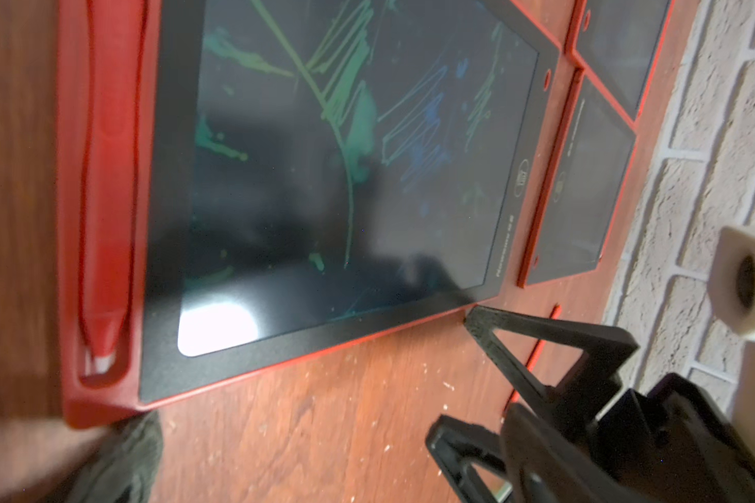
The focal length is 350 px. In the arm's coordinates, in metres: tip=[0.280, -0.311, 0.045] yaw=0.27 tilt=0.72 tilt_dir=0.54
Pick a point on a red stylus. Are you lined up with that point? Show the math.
Red stylus: pixel (106, 170)
Where the gripper would land if lowered vertically: (287, 366)
Offset right in the image ≈ -0.039 m
Offset up in the image ≈ 0.065 m
Image right, in the arm's axes = (cos(yaw), sin(yaw)) = (cos(0.27), sin(0.27)) = (0.964, 0.267)
Image up, in the arm's axes = (-sin(yaw), cos(yaw)) = (-0.267, 0.964)
Move = offset right × image right + offset up × image up = -0.039 × (0.964, 0.267) + 0.065 × (-0.267, 0.964) = (-0.055, 0.052) m
Target = tip + move = (0.280, -0.311) + (-0.055, 0.052) = (0.225, -0.259) m
Length of the move = √((-0.055)² + 0.052²) = 0.076 m
Lined up (within 0.02 m)? 0.076 ≥ 0.02, so no
